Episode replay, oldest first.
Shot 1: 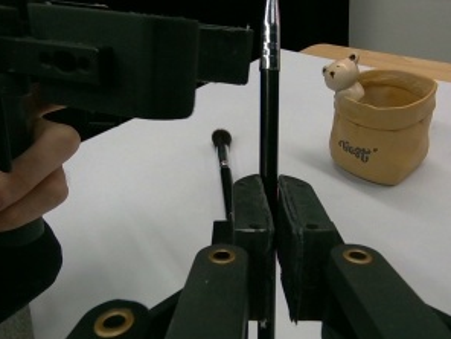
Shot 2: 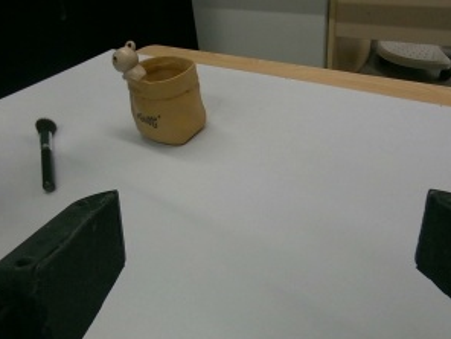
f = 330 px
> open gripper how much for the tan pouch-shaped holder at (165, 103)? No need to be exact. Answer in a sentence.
That'd be about 74 mm.
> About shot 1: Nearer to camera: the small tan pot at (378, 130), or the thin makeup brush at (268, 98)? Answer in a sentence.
That's the thin makeup brush.
